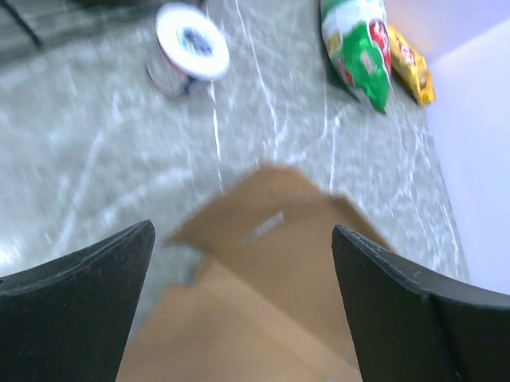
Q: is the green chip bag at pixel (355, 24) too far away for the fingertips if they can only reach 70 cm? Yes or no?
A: no
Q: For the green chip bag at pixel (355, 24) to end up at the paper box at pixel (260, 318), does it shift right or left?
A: left
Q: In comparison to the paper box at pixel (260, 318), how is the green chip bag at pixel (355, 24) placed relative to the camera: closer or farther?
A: farther
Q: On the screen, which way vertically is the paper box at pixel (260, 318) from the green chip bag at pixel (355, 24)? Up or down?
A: down
